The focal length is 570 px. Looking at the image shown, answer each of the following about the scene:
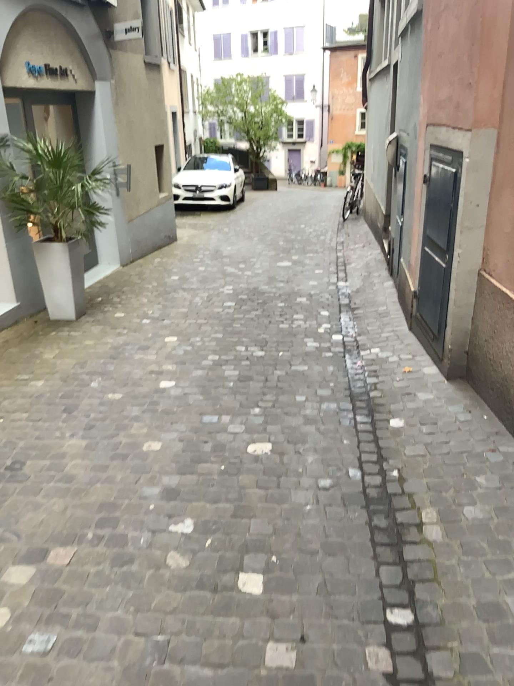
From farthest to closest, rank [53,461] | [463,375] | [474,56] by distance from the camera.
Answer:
[463,375] > [474,56] > [53,461]

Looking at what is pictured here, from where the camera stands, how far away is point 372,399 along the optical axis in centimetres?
342

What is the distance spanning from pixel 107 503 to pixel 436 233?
2.60 m

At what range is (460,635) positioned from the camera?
1.79m

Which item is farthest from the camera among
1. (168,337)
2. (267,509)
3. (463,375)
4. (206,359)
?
(168,337)

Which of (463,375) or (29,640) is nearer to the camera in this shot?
(29,640)

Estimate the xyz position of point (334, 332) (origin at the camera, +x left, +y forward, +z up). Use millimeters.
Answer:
(-629, 4574, 25)

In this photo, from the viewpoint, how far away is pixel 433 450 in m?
2.80

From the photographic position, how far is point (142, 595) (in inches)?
77.7

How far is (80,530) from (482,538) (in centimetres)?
157

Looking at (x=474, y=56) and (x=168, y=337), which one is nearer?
(x=474, y=56)

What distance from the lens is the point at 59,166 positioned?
468 cm

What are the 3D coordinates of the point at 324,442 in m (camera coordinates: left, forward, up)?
(-0.35, 2.97, -0.55)

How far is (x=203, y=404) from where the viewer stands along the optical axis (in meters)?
3.41

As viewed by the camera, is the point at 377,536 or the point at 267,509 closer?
the point at 377,536

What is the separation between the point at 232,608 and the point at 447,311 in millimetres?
2225

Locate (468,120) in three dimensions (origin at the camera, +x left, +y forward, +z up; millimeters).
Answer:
(-1176, 3166, 1188)

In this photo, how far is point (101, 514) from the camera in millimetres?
2393

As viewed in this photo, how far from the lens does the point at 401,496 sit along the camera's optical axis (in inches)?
98.6

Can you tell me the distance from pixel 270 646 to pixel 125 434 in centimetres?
155

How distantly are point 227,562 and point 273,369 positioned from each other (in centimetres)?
190

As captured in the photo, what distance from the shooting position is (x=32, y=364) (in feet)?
13.1

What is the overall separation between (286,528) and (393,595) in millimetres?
506
